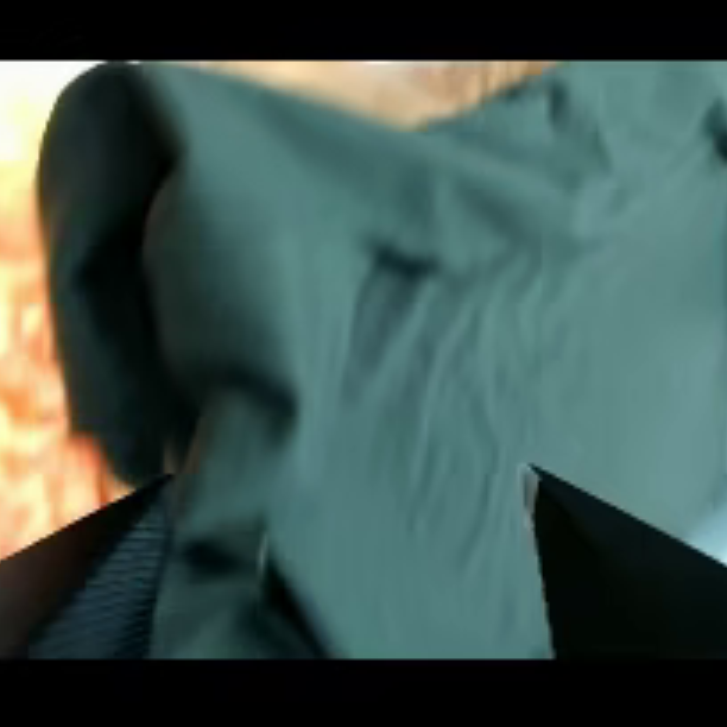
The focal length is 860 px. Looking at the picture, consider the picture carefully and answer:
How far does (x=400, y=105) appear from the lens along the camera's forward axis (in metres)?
0.337

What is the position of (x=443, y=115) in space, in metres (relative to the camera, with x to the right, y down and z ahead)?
(0.033, -0.103, 0.357)

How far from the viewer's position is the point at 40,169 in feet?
0.770

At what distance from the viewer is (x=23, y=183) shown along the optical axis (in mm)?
232

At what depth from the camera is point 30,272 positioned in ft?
0.773

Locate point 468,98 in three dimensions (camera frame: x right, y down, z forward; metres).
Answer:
(0.045, -0.113, 0.368)

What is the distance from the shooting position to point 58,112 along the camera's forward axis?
0.767 ft

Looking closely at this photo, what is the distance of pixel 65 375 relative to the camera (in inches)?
9.65

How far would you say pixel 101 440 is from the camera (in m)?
0.253

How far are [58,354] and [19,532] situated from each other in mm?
52

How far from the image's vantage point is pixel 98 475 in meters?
0.259

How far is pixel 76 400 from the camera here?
248mm

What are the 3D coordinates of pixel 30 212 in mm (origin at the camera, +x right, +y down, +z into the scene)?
(-92, -42, 234)
